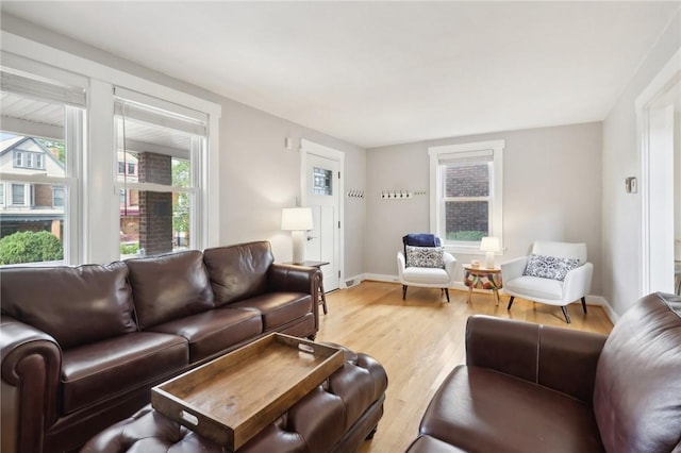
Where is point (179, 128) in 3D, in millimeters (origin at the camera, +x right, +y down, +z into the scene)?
(-1431, -874, 2885)

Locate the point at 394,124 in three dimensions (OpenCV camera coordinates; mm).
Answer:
(702, -1328, 4246)

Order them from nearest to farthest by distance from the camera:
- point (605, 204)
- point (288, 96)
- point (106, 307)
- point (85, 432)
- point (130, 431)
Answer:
point (130, 431) < point (85, 432) < point (106, 307) < point (288, 96) < point (605, 204)

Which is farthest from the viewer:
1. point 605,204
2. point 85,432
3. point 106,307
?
point 605,204

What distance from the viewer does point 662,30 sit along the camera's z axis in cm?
209

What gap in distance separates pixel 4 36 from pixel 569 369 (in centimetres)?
340

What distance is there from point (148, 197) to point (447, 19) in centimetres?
264

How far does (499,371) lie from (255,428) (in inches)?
41.0

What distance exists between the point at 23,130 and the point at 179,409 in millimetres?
2202

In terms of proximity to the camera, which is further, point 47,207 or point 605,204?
point 605,204

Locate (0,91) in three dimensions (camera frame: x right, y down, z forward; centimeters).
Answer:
(-206, -82, 197)

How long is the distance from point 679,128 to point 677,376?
3967 millimetres

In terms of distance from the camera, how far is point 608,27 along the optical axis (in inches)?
81.2

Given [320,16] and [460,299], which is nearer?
[320,16]

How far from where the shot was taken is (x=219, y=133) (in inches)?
126

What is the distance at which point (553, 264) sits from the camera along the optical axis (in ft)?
12.5

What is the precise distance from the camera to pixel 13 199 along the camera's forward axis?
209 centimetres

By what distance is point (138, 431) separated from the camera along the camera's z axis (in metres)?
1.08

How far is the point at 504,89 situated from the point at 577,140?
1.88 m

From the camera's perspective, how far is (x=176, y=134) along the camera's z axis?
9.71 feet

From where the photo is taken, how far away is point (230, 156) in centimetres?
332

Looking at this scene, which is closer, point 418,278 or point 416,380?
point 416,380

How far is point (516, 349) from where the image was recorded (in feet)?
4.60
